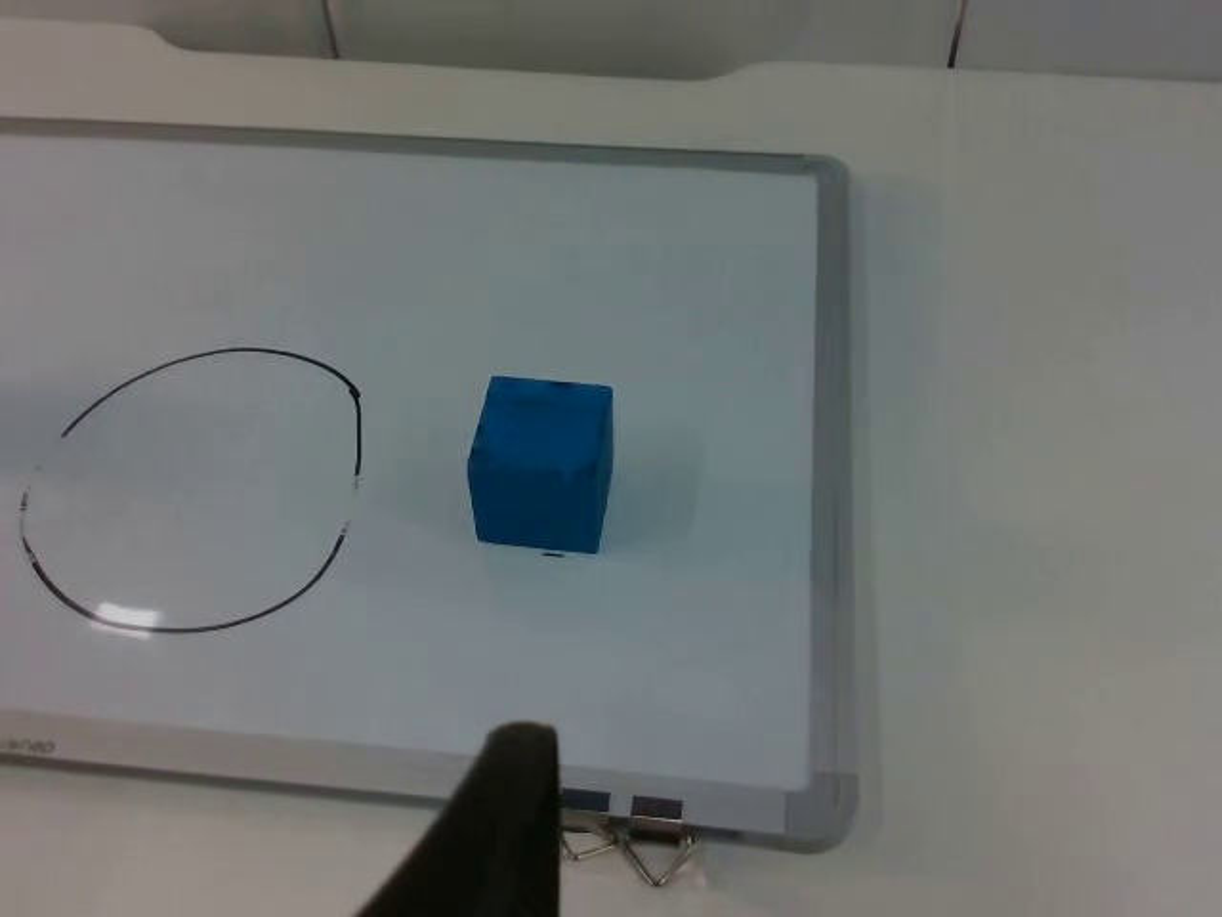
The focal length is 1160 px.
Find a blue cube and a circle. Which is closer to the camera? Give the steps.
Blue cube: at (541, 459), depth ≈ 44.3 cm
Circle: at (188, 507), depth ≈ 50.2 cm
Comparison: 44.3 < 50.2
Closer: blue cube
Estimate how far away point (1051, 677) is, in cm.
44.5
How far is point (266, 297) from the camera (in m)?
0.590
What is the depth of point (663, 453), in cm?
51.5
